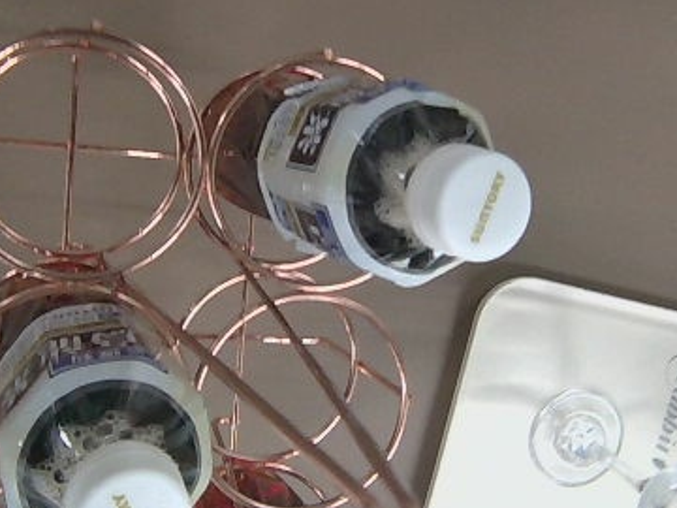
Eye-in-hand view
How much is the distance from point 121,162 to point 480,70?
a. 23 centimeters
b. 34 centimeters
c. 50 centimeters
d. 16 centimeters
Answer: a
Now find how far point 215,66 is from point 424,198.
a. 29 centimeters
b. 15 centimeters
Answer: a
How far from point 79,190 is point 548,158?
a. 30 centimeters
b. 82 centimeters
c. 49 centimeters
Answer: a
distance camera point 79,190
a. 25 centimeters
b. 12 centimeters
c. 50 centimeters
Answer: c
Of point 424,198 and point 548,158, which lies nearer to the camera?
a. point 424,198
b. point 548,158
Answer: a
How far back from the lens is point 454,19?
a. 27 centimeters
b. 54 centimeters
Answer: b
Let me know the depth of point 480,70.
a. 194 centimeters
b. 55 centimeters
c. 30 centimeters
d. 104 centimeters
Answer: b
